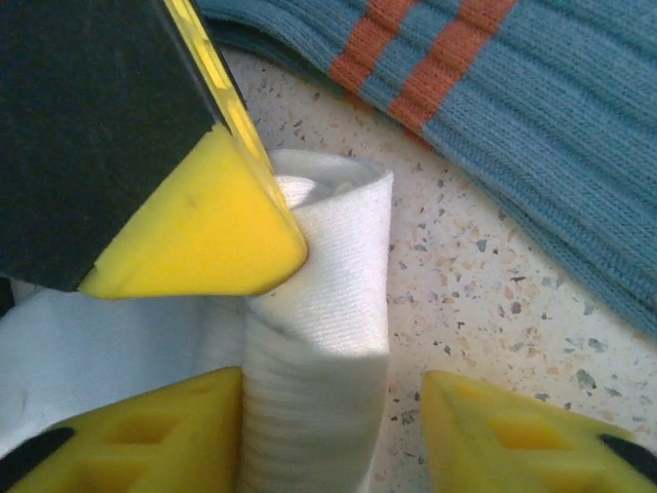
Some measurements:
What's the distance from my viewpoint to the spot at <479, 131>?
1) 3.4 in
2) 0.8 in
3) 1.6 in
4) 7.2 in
1
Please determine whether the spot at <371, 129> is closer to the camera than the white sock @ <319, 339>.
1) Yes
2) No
2
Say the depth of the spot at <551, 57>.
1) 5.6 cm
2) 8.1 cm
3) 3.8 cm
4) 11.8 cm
2
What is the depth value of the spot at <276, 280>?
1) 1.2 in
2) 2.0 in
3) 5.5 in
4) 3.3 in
4
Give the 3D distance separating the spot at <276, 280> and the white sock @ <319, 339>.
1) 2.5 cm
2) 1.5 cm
2
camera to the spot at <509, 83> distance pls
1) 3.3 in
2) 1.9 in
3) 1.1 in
1
